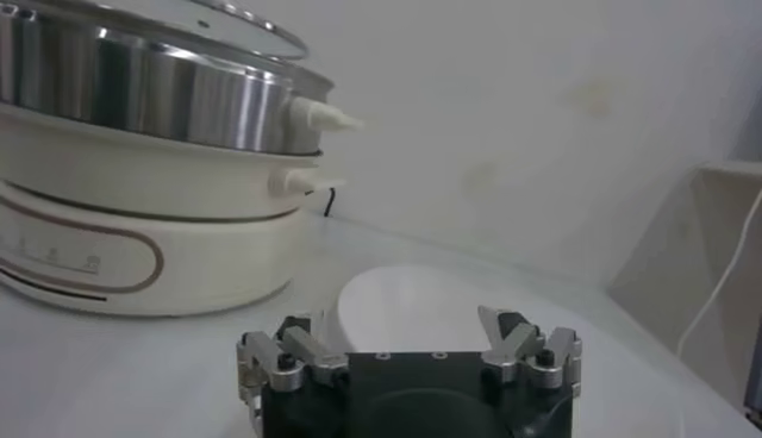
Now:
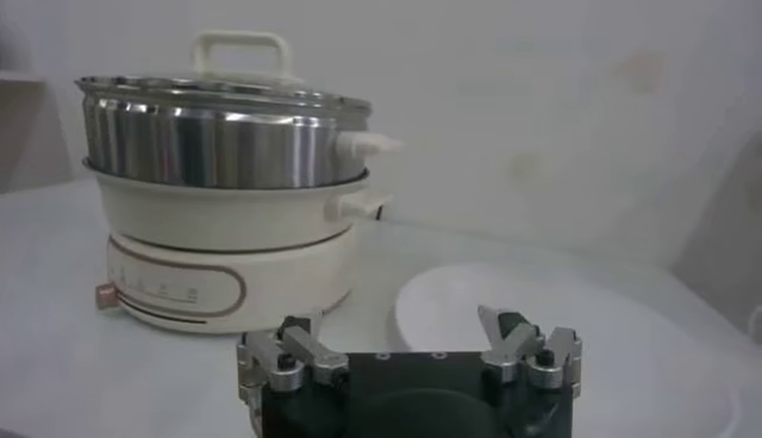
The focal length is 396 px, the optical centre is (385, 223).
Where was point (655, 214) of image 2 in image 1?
[596, 240]
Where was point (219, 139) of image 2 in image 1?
[152, 76]
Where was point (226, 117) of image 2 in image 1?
[164, 50]
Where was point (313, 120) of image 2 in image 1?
[267, 76]
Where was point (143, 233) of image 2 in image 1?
[35, 182]
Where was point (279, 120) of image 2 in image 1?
[227, 67]
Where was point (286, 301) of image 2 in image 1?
[212, 283]
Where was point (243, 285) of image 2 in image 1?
[160, 257]
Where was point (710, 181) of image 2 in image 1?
[646, 212]
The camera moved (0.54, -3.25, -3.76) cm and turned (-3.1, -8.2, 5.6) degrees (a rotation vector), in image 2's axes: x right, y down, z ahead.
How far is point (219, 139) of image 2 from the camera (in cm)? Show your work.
Same point in image 1: (152, 76)
Lens distortion: small
Corrected for the turn = (152, 76) rotated by (3.1, 8.2, -5.6) degrees = (206, 82)
Parallax in y = 82 − 139 = -57 px
Pixels from centre = 82 − 223 = -141 px
Depth = (focal length × move down − pixels from centre × move ahead) / parallax = (396 × (-3.25) − (-141) × (-3.76)) / (-57) = (-1287 − 530.16) / (-57) = -1817.16 / (-57) = 31.9 cm
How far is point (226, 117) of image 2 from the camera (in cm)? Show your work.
Same point in image 1: (164, 50)
Lens distortion: small
Corrected for the turn = (164, 50) rotated by (3.1, 8.2, -5.6) degrees = (214, 56)
Parallax in y = 56 − 117 = -61 px
Pixels from centre = 56 − 223 = -167 px
Depth = (focal length × move down − pixels from centre × move ahead) / parallax = (396 × (-3.25) − (-167) × (-3.76)) / (-61) = (-1287 − 627.92) / (-61) = -1914.92 / (-61) = 31.4 cm
